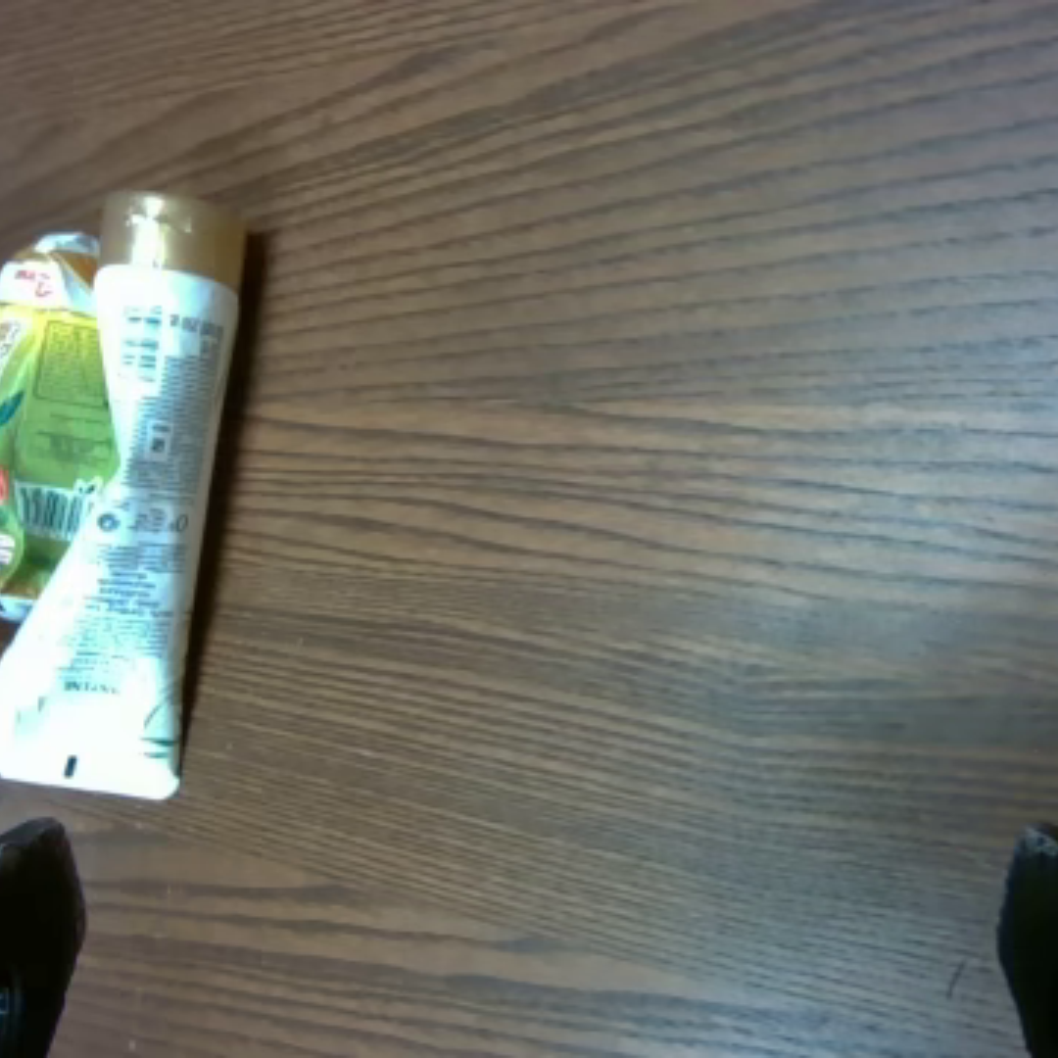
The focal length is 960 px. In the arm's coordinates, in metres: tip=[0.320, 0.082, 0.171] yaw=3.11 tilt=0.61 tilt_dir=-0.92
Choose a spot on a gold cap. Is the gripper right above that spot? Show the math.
Gold cap: pixel (174, 233)
Going straight down, the gripper lands at: (807, 675)
Error right in the image ≈ -0.196 m
Error up in the image ≈ 0.138 m
Image right, in the arm's axes = (cos(yaw), sin(yaw)) = (cos(3.11), sin(3.11)) = (-1.000, 0.032)
Image up, in the arm's axes = (-sin(yaw), cos(yaw)) = (-0.032, -1.000)
Move = error right × image right + error up × image up = -0.196 × (-1.000, 0.032) + 0.138 × (-0.032, -1.000) = (0.192, -0.144) m
Target = tip + move = (0.320, 0.082) + (0.192, -0.144) = (0.512, -0.062) m
Length of the move = √(0.192² + (-0.144)²) = 0.240 m
Lined up (within 0.02 m)? 0.240 ≥ 0.02, so no
